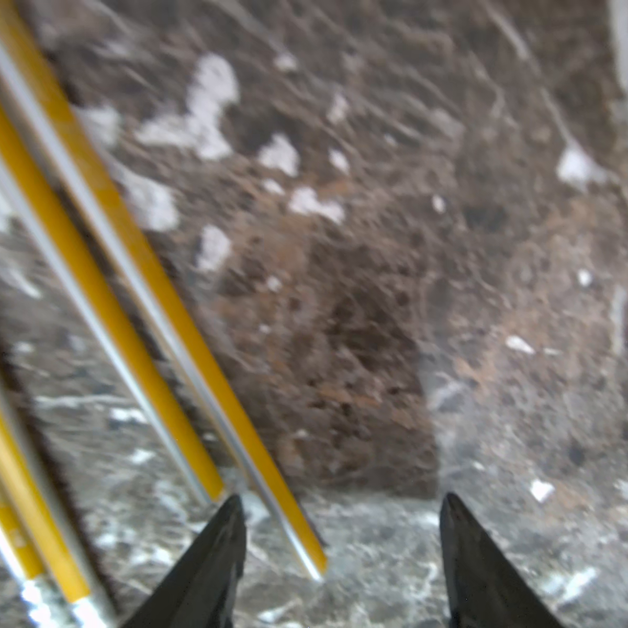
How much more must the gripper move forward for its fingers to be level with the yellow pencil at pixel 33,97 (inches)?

0.3

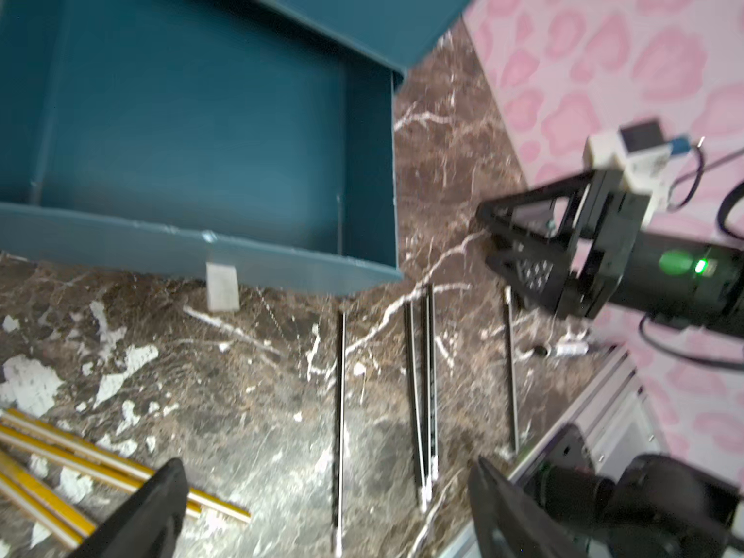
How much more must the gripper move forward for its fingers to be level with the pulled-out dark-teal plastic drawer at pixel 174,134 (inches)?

6.1

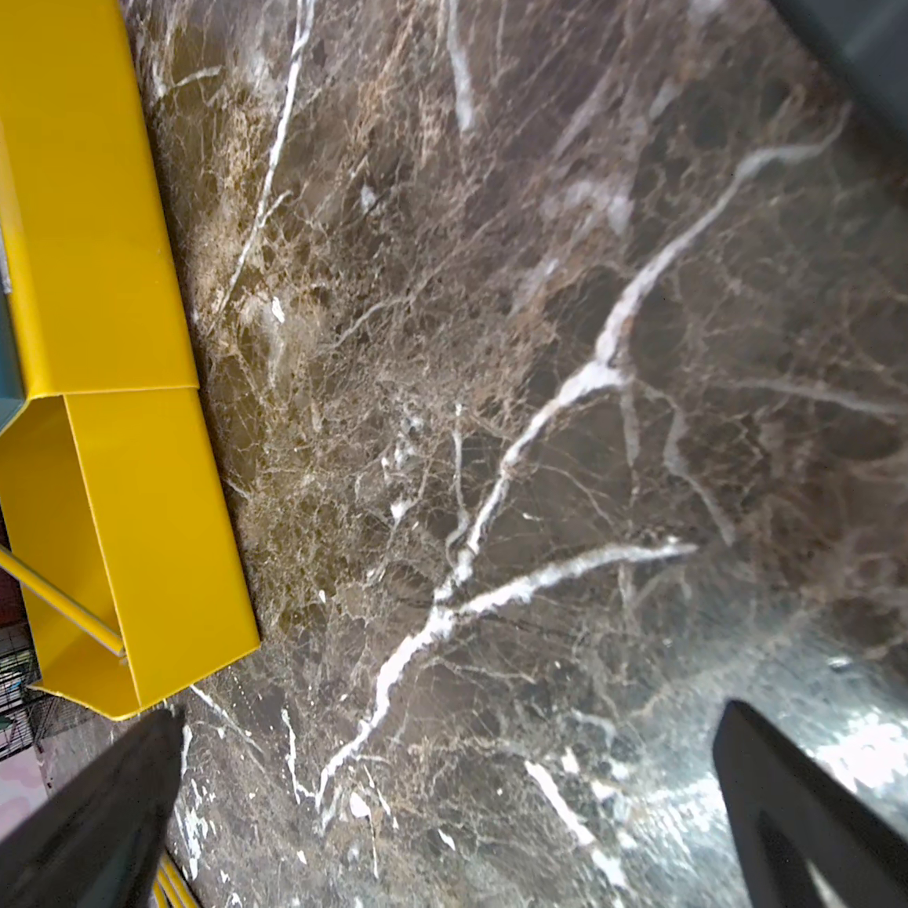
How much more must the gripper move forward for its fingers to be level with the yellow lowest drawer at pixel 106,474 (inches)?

5.5

